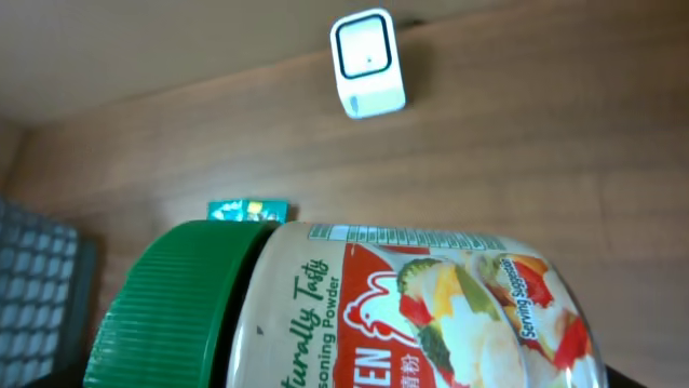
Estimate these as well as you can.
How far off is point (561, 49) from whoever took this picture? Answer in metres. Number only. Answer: 0.472
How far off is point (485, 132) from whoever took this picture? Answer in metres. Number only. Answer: 0.465
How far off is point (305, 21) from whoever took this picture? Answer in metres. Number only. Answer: 0.554
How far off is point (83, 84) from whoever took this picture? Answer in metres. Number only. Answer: 0.679
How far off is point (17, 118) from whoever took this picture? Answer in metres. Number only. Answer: 0.770
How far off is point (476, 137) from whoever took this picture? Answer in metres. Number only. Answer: 0.466
